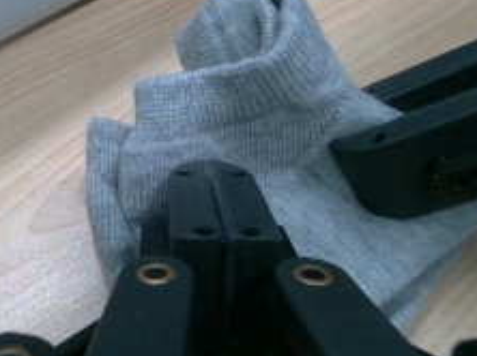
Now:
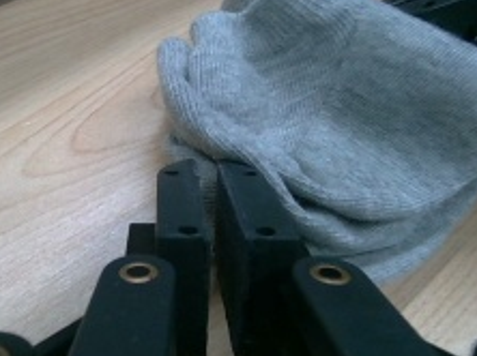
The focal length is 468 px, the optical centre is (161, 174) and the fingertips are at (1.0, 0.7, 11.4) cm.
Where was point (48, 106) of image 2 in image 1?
[56, 152]
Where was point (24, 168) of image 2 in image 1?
[33, 222]
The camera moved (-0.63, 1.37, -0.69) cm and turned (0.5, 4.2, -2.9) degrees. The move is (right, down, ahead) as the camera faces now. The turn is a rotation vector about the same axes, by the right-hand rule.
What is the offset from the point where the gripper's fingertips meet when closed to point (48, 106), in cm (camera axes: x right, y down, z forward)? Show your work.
Match in image 1: (56, 152)
Lens distortion: small
With the camera's turn undone = (56, 152) rotated by (-0.5, -4.2, 2.9) degrees = (21, 149)
Disparity in y = 149 - 106 = 43 px
Pixels from centre = 149 - 174 = -25 px
Depth = (focal length · move down - pixels from centre · move ahead) / disparity = (468 · 1.37 - (-25) · (-0.69)) / 43 = (641.16 - 17.25) / 43 = 623.91 / 43 = 14.5 cm
Right of the camera = (x - centre x) · depth / focal length = (48 - 161) · 14.5 / 468 = -3.5 cm
Down from the camera = (y - centre y) · depth / focal length = (106 - 174) · 14.5 / 468 = -2.1 cm
Offset = (right, down, depth) - fingertips = (-3.5, -2.1, 14.5) - (1.0, 0.7, 11.4) = (-4.5, -2.8, 3.1) cm
Between the fingers? no
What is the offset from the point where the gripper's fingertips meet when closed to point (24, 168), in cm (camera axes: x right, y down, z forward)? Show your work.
Match in image 1: (33, 222)
Lens distortion: small
With the camera's turn undone = (33, 222) rotated by (-0.5, -4.2, 2.9) degrees = (-7, 220)
Disparity in y = 220 - 168 = 52 px
Pixels from centre = 220 - 174 = 46 px
Depth = (focal length · move down - pixels from centre · move ahead) / disparity = (468 · 1.37 - 46 · (-0.69)) / 52 = (641.16 - (-31.74)) / 52 = 672.9 / 52 = 12.9 cm
Right of the camera = (x - centre x) · depth / focal length = (24 - 161) · 12.9 / 468 = -3.8 cm
Down from the camera = (y - centre y) · depth / focal length = (168 - 174) · 12.9 / 468 = -0.2 cm
Offset = (right, down, depth) - fingertips = (-3.8, -0.2, 12.9) - (1.0, 0.7, 11.4) = (-4.8, -0.9, 1.5) cm
Between the fingers? no
